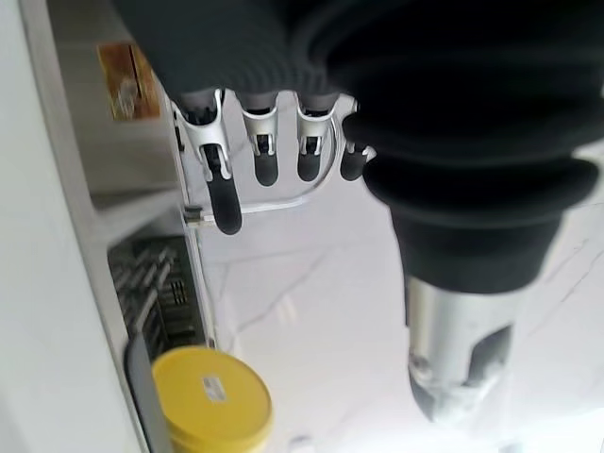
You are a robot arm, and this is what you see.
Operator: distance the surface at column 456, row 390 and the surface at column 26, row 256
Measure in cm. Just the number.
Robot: 16.6
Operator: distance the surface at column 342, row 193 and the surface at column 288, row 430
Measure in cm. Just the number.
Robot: 71.4
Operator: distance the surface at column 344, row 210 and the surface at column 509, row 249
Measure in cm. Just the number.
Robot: 70.7
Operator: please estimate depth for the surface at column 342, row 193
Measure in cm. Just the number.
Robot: 74.5
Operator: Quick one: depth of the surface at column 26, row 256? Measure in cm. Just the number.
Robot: 12.3
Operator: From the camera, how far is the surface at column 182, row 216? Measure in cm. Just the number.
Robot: 52.1
